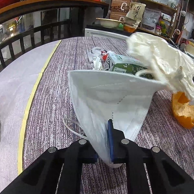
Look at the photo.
The depth at the surface at (40, 169) is 4.7 cm.
From the viewpoint of this photo, the orange peel seen at (186, 111) is 12.3 cm away.
The distance from the camera to the printed wrapper seen at (97, 56) is 25.8 cm.
The direct distance between the green carton seen at (125, 64) and the orange peel seen at (186, 111) works out to 14.1 cm.
The z-distance from the camera to the green carton seen at (125, 64) is 13.7 cm.
The camera is separated from the surface at (72, 136) by 13.1 cm.
